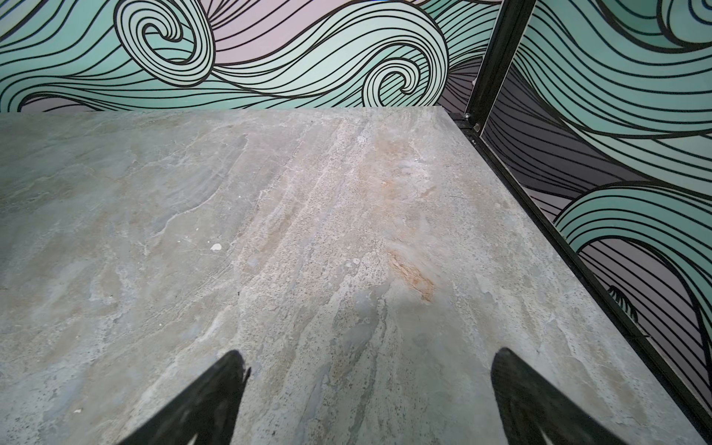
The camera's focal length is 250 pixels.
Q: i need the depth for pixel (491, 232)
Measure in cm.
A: 25.2
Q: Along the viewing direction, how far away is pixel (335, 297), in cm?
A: 19.2
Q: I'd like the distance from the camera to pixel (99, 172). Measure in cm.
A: 26.0
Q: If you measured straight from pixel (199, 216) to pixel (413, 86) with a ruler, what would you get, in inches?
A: 14.4
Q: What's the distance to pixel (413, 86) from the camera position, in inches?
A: 16.6
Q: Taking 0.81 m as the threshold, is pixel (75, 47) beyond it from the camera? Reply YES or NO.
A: NO
